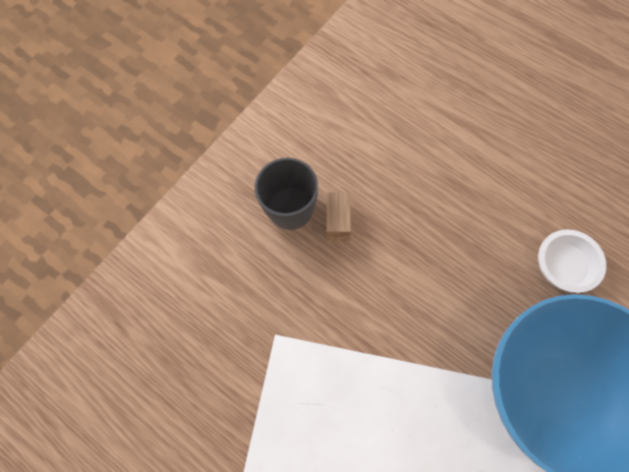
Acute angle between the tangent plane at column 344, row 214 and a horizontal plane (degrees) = 0
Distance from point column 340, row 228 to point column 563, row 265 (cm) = 19.9
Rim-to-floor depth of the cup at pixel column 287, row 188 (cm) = 4.7
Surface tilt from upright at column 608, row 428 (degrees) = 49
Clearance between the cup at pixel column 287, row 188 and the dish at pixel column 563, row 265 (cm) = 19.8
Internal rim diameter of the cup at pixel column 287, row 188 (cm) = 5.0
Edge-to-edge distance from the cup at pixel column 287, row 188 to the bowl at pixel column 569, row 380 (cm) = 18.0
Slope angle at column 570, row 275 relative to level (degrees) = 0
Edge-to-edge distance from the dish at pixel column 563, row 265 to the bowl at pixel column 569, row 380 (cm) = 2.8
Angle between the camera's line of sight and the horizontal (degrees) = 71
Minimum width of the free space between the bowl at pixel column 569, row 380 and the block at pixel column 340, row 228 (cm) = 14.6
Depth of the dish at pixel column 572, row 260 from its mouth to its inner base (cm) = 1.1
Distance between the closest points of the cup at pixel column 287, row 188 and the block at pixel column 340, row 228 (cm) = 0.8
